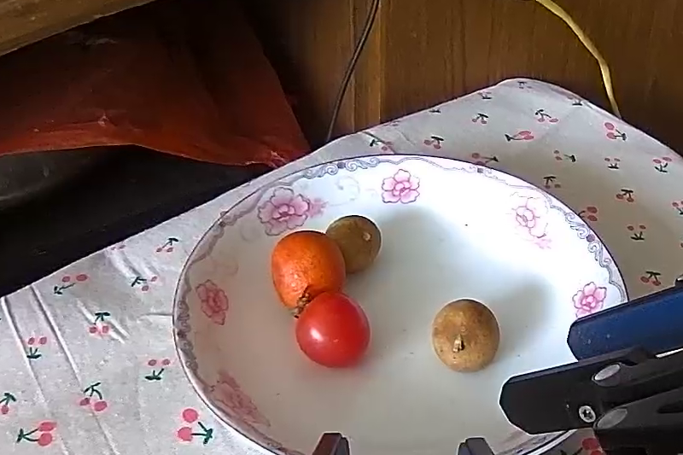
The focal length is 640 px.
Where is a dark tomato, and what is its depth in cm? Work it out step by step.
Location: (330, 329)
Opposite edges: (304, 309), (363, 353)
Size in the image = sqrt((363 - 304)^2 + (353 - 309)^2) = 74 px
Physical size: about 2.9 cm
Distance from the camera = focal length * physical size / size in the image = 640 * 2.9 / 74 = 25.1 cm
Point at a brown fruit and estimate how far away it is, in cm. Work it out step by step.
Location: (464, 324)
Opposite edges: (465, 299), (465, 371)
Size in the image = 371 - 299 = 72 px
Physical size: about 2.8 cm
Distance from the camera = focal length * physical size / size in the image = 640 * 2.8 / 72 = 24.9 cm
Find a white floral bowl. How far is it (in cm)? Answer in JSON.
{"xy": [464, 229], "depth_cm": 30.9}
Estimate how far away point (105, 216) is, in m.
0.372
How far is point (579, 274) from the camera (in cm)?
27.1
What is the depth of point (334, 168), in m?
0.308
